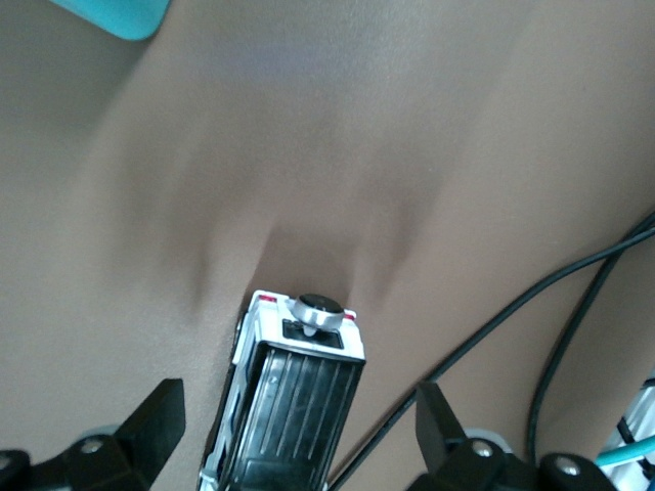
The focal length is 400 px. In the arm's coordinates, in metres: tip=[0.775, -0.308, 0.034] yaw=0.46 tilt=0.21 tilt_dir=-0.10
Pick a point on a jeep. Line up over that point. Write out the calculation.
Jeep: at (298, 389)
Where the gripper would land: (304, 391)
Gap right in the image ~ -0.002 m
Gap up in the image ~ 0.004 m
Image right, in the arm's axes = (cos(yaw), sin(yaw)) = (cos(0.46), sin(0.46)) = (0.896, 0.444)
Image up, in the arm's axes = (-sin(yaw), cos(yaw)) = (-0.444, 0.896)
Move = gap right * image right + gap up * image up = -0.002 * (0.896, 0.444) + 0.004 * (-0.444, 0.896) = (-0.004, 0.003) m
Target = tip + move = (0.775, -0.308) + (-0.004, 0.003) = (0.771, -0.305) m
Length of the move = sqrt((-0.004)**2 + 0.003**2) = 0.005 m
Lined up to begin with (within 0.02 m)? 0.005 < 0.02, so yes
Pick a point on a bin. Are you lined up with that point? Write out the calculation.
Bin: at (114, 15)
Where the gripper would land: (304, 391)
Gap right in the image ~ -0.059 m
Gap up in the image ~ 0.142 m
Image right, in the arm's axes = (cos(yaw), sin(yaw)) = (cos(0.46), sin(0.46)) = (0.896, 0.444)
Image up, in the arm's axes = (-sin(yaw), cos(yaw)) = (-0.444, 0.896)
Move = gap right * image right + gap up * image up = -0.059 * (0.896, 0.444) + 0.142 * (-0.444, 0.896) = (-0.116, 0.101) m
Target = tip + move = (0.775, -0.308) + (-0.116, 0.101) = (0.659, -0.207) m
Length of the move = sqrt((-0.116)**2 + 0.101**2) = 0.154 m
Lined up (within 0.02 m)? 0.154 >= 0.02, so no
